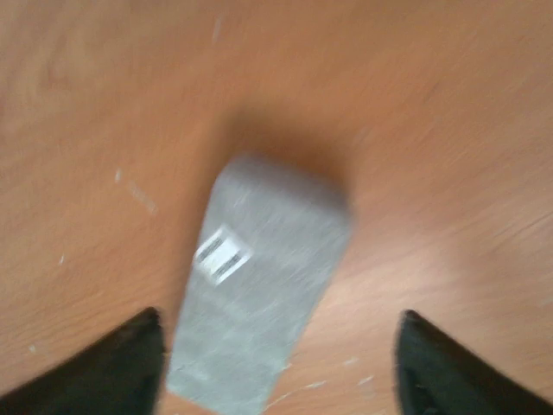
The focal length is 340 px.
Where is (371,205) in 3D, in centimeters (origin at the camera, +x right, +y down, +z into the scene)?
(4.8, 0.0, 17.2)

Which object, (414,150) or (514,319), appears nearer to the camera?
(414,150)

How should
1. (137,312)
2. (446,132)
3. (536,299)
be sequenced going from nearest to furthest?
(446,132) < (536,299) < (137,312)

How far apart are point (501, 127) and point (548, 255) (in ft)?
0.229

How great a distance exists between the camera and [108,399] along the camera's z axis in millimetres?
66

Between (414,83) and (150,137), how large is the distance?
0.441 feet

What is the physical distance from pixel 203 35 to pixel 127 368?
0.142 meters

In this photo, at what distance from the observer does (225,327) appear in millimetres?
178

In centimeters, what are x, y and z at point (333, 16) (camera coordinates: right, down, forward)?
(2.4, -8.0, 14.2)

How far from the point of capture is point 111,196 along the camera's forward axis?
205 mm

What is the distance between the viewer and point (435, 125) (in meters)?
0.151

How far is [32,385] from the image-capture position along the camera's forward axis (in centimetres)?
5.6

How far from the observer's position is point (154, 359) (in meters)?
0.086

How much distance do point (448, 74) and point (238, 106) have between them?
0.095 meters

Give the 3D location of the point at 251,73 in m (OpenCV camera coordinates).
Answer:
(-0.012, -0.062, 0.159)

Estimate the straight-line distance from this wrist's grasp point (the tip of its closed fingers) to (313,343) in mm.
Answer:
135

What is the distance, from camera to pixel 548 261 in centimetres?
16.4

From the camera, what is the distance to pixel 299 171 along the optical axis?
0.566ft

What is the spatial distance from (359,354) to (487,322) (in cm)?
7.6

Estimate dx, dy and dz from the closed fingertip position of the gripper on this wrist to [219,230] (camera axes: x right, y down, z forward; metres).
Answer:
(-0.027, -0.022, 0.058)

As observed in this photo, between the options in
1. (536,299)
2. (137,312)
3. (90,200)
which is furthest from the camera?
(137,312)

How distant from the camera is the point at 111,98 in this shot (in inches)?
7.04

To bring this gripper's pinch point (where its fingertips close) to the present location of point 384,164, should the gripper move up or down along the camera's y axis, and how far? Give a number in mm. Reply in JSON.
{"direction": "up", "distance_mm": 52}

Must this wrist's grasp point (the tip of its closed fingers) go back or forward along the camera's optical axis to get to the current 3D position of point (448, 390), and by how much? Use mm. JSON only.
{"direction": "back", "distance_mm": 30}

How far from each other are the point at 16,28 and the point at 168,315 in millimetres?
189

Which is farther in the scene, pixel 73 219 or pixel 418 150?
pixel 73 219

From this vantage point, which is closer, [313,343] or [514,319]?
[514,319]
